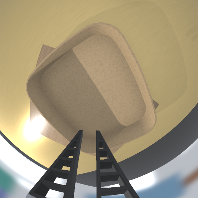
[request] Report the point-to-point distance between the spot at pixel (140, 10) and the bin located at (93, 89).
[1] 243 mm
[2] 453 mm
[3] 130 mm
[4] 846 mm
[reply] [1]
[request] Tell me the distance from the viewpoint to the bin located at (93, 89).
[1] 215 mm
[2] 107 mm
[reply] [1]
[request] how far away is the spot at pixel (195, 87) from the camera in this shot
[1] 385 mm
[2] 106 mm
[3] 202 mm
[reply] [3]
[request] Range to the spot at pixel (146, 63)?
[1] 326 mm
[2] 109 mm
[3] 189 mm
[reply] [3]
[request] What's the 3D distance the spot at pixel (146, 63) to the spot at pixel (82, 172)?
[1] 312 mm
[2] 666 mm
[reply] [2]
